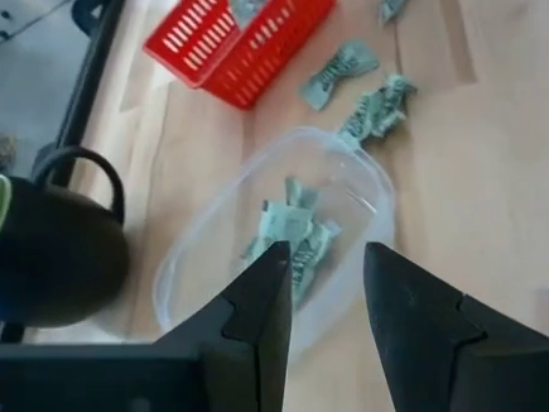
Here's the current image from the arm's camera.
- What is the depth gap between the gripper fingertips and the red basket at x=227, y=60, along the approach direction only? Answer in a sentence.
- The approach depth from the fingertips to the red basket at x=227, y=60 is about 21.6cm.
- What's the fingertip-to-target distance if the target is the mug at x=30, y=258? Answer in a sentence.
- The gap between the jaw tips and the mug at x=30, y=258 is about 23.1cm.
- Shift the hand to face the red basket at x=227, y=60: how much over and up or down? Answer in a sentence.
- You point straight at the red basket at x=227, y=60 after moving 5.7cm to the left and 4.2cm up.
